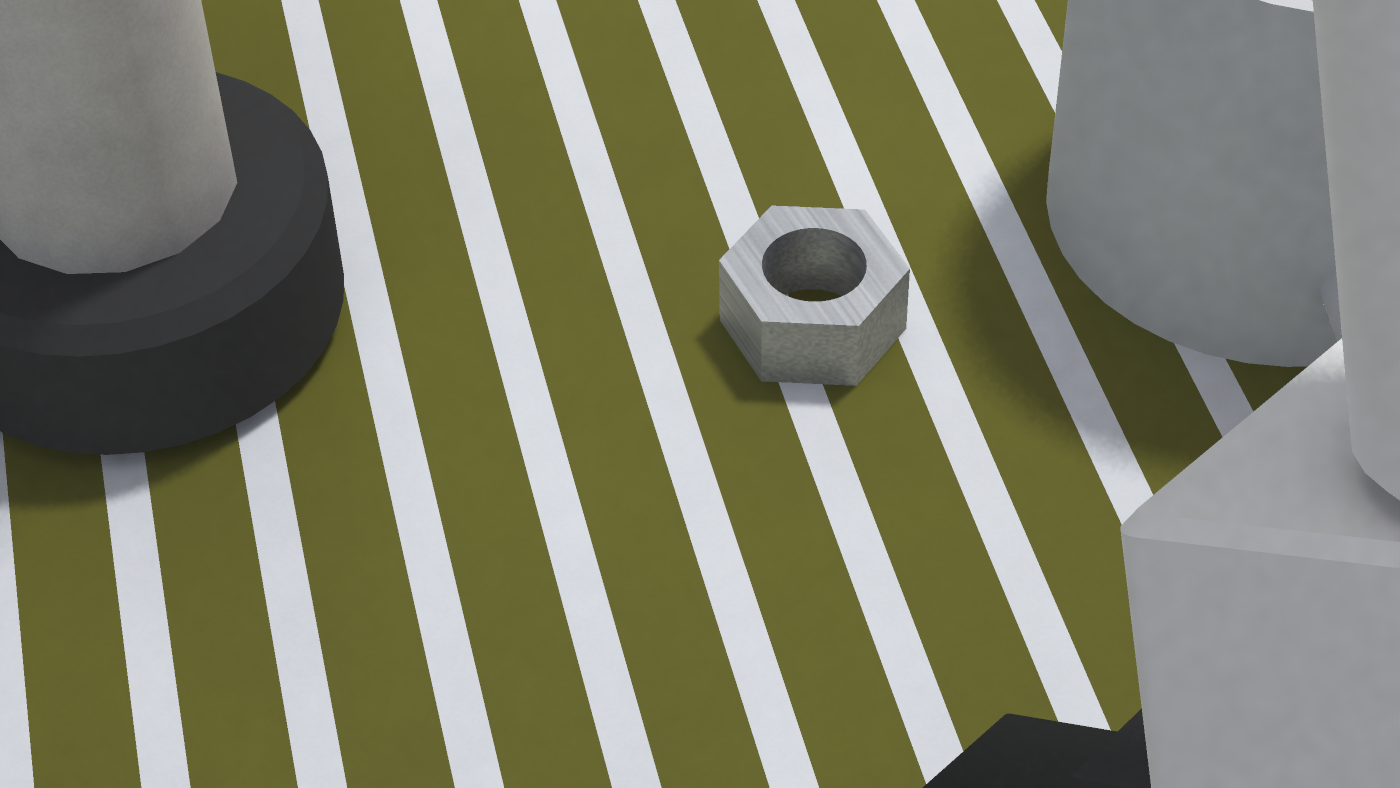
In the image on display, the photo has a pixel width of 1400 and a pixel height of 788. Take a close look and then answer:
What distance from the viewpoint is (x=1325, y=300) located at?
19.29 inches

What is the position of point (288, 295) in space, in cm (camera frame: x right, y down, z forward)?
(-7.7, -1.8, 48.8)

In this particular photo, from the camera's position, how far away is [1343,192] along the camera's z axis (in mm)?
214

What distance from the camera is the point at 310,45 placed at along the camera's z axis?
578mm

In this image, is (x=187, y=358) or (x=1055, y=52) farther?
(x=1055, y=52)

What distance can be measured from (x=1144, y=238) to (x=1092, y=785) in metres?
0.25

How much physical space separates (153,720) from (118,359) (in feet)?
0.22

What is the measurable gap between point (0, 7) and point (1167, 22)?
202 millimetres

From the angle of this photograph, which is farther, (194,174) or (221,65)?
(221,65)

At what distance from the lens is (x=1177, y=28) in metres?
0.46

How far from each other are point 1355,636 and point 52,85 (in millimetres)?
292

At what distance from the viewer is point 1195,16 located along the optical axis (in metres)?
0.46

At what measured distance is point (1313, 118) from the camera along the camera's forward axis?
46.1cm

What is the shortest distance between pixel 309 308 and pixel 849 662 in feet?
0.41

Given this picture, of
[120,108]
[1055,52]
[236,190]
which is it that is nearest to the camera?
[120,108]

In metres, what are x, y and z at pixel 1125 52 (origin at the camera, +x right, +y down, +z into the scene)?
(0.078, -0.062, 0.477)

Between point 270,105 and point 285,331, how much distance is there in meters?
0.05

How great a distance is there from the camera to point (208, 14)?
0.59m

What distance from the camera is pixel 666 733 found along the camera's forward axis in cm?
45.1

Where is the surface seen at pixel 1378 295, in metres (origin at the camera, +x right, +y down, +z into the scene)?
(0.055, -0.008, 0.211)

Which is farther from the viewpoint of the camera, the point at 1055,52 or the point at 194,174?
the point at 1055,52

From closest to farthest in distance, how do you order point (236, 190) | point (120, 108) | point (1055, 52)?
point (120, 108) < point (236, 190) < point (1055, 52)

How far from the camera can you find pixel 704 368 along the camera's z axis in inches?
20.07
